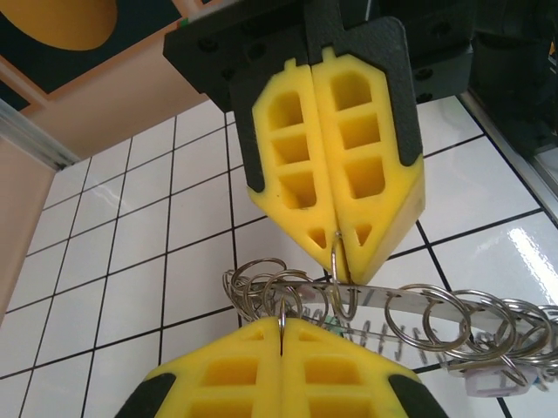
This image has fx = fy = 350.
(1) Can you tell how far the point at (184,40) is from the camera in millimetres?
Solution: The point at (184,40) is at a depth of 113 mm.
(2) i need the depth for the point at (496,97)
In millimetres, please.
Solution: The point at (496,97) has a depth from the camera of 359 mm.
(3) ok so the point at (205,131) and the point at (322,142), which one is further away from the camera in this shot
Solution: Out of the point at (205,131) and the point at (322,142), the one further from the camera is the point at (205,131).
